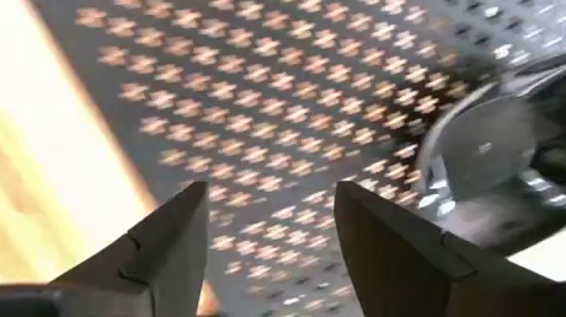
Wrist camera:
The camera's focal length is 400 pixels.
Operator: What's the approach distance from the fingertips to the glossy plate @ (497, 157)?
a. 14.4cm
b. 23.7cm
Robot: b
Operator: How far laterally do the gripper fingers have to travel to be aligned with the glossy plate @ (497, 157)?
a. left: 22.4cm
b. right: 22.4cm
Robot: b
